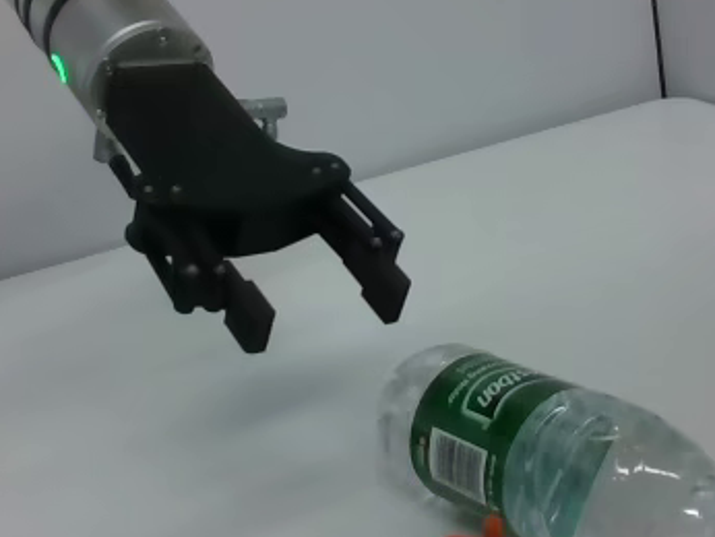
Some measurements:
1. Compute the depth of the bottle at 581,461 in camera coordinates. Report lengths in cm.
The z-distance from the camera to the bottle at 581,461 is 41.6 cm.
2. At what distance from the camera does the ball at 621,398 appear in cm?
I can't find the ball in this picture.
